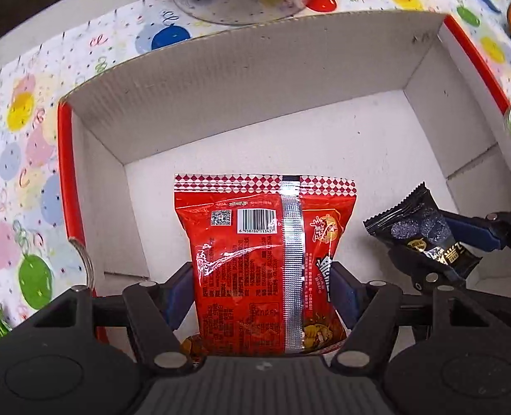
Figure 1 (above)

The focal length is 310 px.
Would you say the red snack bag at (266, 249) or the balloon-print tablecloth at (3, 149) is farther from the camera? balloon-print tablecloth
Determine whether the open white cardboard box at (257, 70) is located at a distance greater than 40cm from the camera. no
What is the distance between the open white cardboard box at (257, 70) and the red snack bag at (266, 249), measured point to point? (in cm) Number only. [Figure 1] 12.3
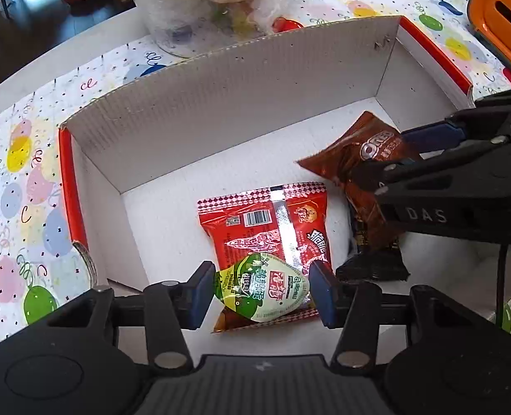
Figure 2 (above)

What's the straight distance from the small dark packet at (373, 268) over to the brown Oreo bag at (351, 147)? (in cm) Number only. 8.6
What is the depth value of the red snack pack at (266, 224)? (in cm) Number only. 22.3
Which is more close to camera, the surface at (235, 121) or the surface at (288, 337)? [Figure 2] surface at (288, 337)
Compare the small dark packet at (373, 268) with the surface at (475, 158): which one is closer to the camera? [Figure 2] surface at (475, 158)
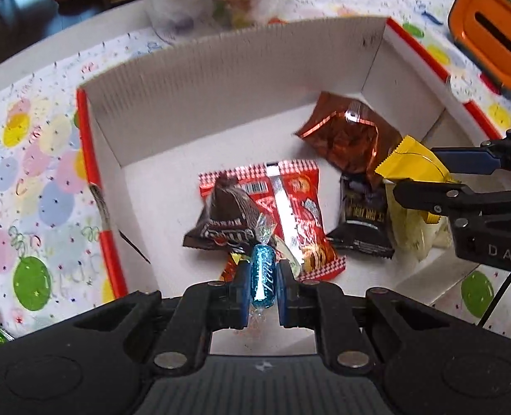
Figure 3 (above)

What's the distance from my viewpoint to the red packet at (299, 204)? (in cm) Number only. 23.4
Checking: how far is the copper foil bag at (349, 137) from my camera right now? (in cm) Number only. 25.4
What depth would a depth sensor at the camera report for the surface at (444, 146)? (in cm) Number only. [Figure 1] 23.7
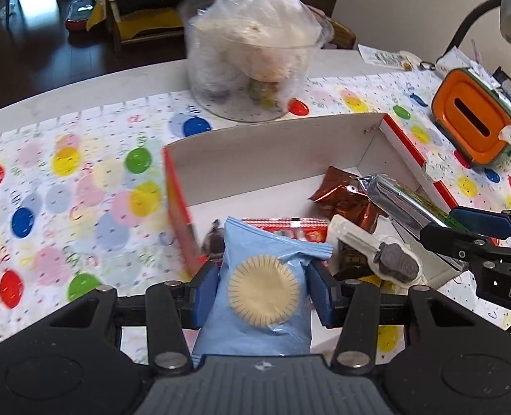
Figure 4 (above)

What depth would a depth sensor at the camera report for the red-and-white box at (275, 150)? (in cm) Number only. 35.0
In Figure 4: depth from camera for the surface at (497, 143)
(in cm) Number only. 43.9
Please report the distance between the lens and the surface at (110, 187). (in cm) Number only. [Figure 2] 24.1
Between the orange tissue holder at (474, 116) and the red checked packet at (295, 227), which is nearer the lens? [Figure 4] red checked packet
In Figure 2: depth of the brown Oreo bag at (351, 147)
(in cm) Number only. 20.7
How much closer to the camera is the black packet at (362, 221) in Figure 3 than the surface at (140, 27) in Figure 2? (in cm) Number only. 14.0
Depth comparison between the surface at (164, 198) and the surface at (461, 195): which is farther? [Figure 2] surface at (164, 198)
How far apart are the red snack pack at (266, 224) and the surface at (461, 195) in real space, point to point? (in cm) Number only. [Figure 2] 14.9
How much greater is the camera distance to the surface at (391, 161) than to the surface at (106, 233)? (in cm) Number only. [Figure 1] 8.2
